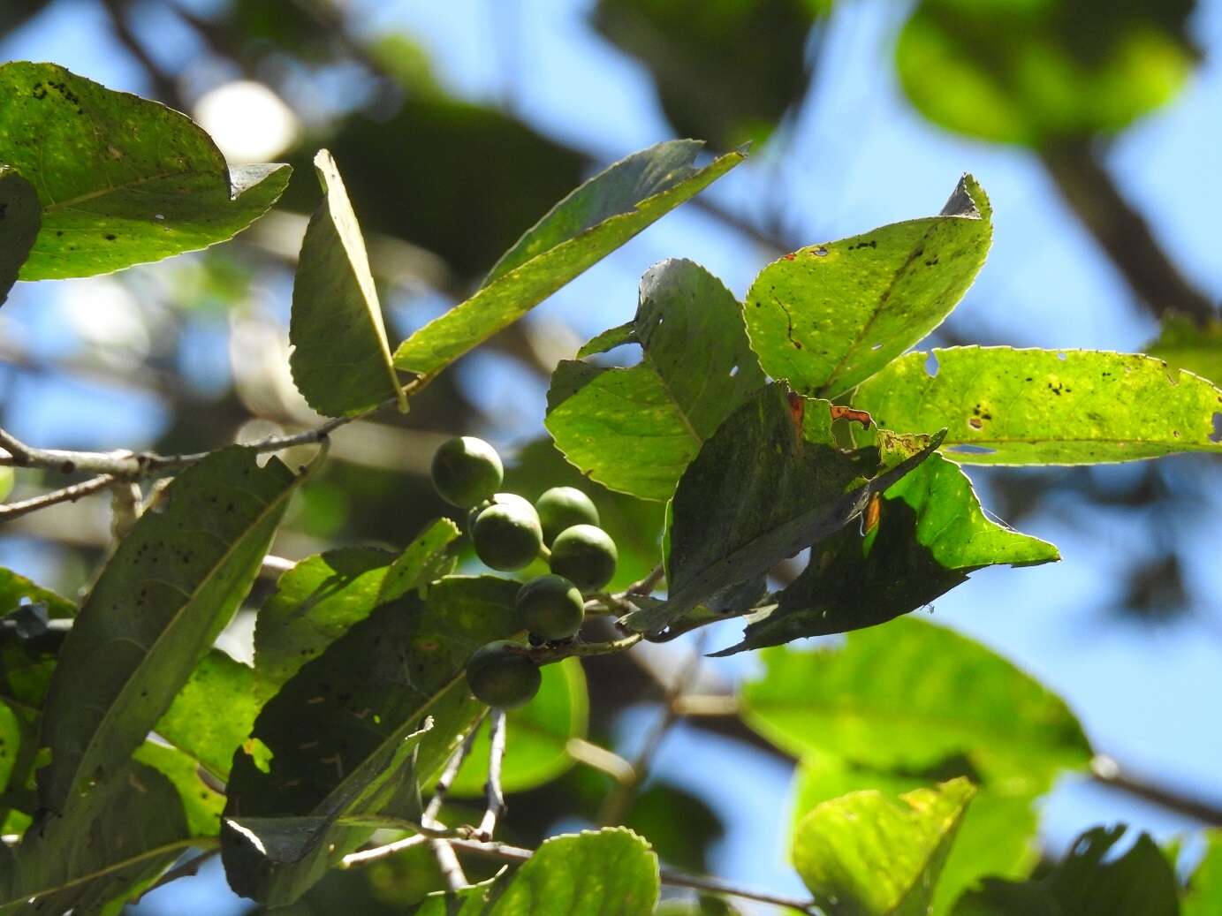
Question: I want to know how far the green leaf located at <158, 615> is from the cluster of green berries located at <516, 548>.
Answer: around 4.7 centimetres

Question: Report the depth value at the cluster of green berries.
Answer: around 26.2 centimetres

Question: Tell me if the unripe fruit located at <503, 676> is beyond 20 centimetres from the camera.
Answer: yes

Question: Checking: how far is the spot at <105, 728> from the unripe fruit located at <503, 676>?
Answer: around 5.4 centimetres

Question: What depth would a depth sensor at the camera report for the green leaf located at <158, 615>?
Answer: around 25.4 centimetres

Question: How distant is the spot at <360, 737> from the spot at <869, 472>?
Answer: around 7.7 centimetres

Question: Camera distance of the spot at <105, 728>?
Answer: around 25.1 centimetres

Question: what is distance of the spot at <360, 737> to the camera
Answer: around 25.3 centimetres

